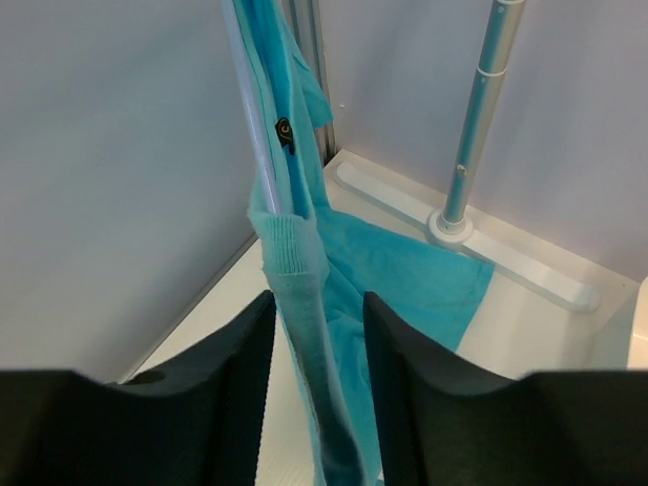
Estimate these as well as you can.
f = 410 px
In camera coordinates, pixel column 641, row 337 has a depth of 442 millimetres.
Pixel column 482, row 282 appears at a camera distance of 501 millimetres.
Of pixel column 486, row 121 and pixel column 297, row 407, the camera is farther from pixel column 297, row 407.
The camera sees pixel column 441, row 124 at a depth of 491 millimetres.
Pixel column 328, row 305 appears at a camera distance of 503 millimetres.
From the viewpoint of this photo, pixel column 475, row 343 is 465 millimetres away.
